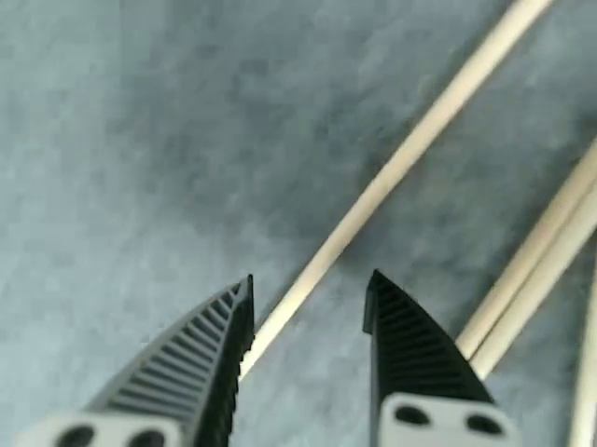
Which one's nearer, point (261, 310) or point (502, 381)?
point (502, 381)
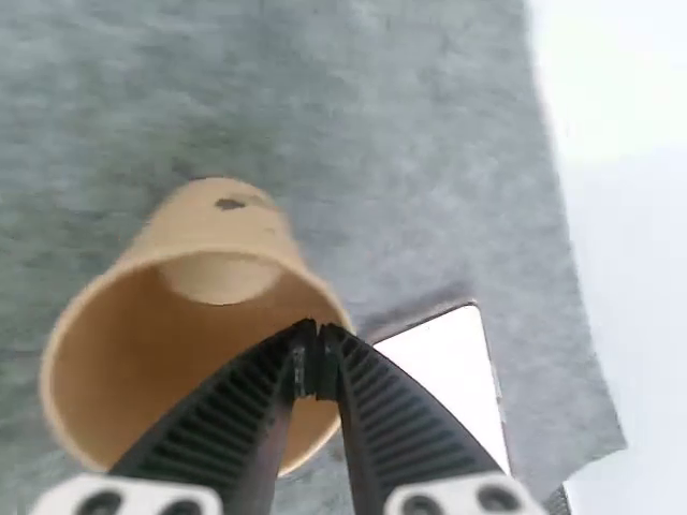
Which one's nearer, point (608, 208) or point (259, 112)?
point (259, 112)
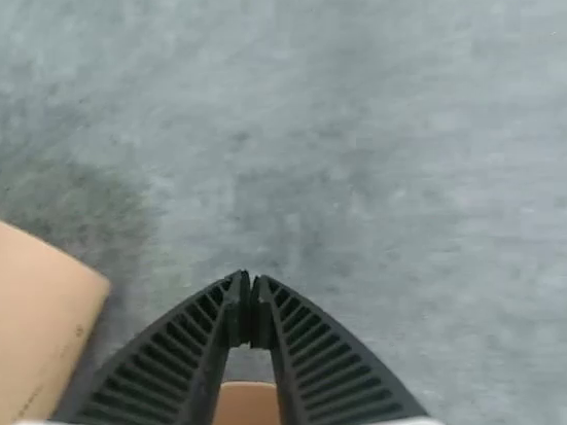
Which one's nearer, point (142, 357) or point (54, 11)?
point (142, 357)
